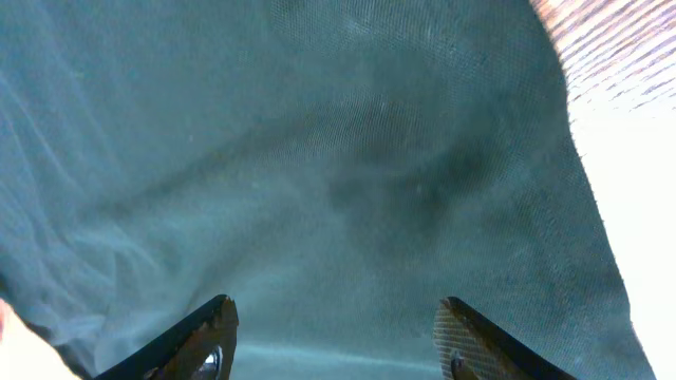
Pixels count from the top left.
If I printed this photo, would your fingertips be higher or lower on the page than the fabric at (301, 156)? Lower
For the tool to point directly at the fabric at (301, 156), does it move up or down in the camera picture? up
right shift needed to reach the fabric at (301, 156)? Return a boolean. False
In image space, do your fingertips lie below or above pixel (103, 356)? Above
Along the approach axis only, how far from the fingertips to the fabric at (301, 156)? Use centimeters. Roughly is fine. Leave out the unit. 6
